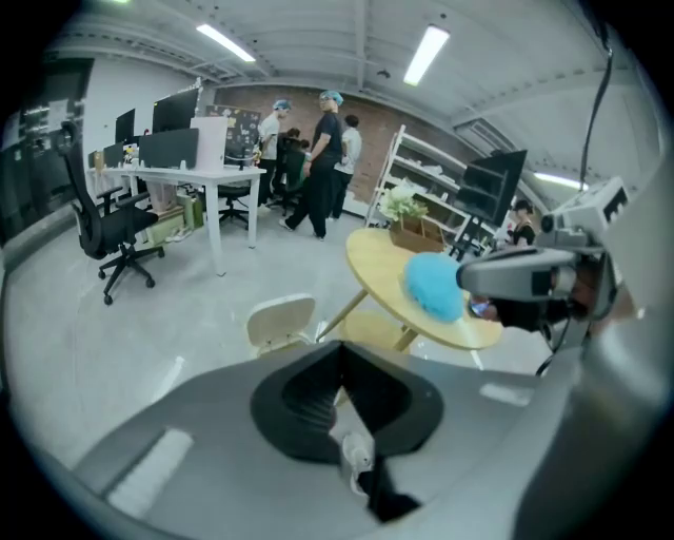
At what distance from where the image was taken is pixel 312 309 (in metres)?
0.438

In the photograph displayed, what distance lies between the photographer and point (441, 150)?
2727mm

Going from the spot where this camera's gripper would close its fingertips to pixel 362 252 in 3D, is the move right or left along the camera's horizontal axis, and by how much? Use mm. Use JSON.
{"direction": "right", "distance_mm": 64}

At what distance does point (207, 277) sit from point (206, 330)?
0.475 metres

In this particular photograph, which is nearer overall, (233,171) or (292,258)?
(233,171)

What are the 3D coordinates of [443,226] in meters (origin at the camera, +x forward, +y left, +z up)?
(3.014, -2.278, 0.775)

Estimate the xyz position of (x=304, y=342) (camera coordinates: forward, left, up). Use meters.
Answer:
(0.514, 0.116, -0.280)

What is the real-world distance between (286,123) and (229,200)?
256.1 cm

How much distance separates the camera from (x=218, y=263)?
1023 millimetres

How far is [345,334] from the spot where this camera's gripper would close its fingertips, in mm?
658

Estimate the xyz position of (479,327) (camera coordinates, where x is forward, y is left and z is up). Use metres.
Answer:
(0.303, -0.354, -0.164)

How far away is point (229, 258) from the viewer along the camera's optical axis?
1270mm

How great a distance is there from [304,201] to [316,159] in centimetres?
55.2

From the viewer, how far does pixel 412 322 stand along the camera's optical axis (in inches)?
10.88

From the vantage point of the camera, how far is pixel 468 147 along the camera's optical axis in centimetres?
257.1

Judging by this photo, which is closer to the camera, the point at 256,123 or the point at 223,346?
the point at 223,346

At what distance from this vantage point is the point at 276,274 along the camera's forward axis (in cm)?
130.0

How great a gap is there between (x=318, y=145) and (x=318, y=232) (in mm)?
1021

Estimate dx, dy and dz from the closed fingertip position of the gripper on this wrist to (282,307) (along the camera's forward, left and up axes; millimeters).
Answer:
(240, 136, -52)

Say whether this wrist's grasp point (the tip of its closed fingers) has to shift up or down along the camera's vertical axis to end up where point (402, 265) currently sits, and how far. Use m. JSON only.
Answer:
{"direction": "up", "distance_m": 0.044}

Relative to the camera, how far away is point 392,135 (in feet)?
8.973

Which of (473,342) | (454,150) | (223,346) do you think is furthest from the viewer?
(454,150)

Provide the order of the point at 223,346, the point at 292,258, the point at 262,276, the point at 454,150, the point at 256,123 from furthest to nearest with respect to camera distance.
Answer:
1. the point at 454,150
2. the point at 292,258
3. the point at 262,276
4. the point at 256,123
5. the point at 223,346

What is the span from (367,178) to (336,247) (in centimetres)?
212.1

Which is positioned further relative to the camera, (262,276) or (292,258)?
(292,258)

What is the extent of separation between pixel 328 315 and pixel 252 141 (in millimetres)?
1341

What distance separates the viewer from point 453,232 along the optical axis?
3.019 meters
